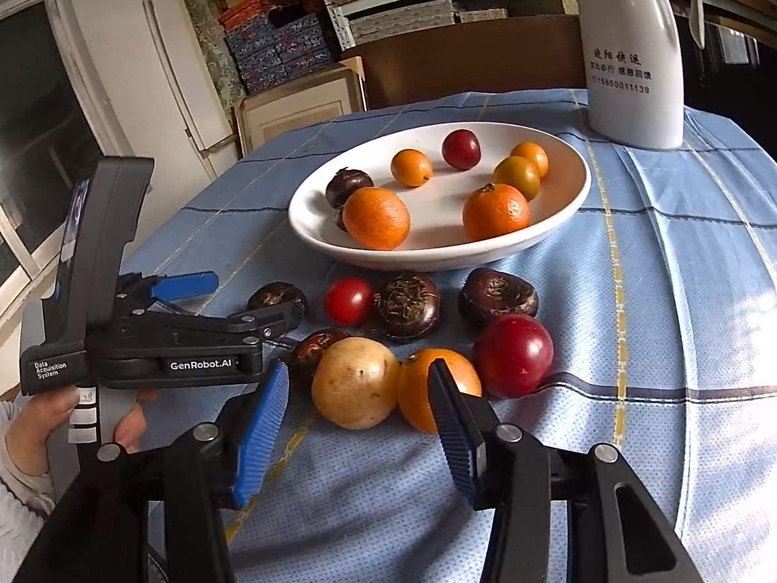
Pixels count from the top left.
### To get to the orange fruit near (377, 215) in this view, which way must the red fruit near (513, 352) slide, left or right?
Left.

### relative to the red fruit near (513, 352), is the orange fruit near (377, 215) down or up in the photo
Up.

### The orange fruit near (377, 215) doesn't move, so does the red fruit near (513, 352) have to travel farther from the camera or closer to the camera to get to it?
Farther.

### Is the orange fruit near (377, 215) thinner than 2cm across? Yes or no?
No.

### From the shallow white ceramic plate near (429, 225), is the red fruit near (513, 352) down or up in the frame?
Down.

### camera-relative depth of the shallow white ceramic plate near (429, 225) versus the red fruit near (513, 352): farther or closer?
Farther.

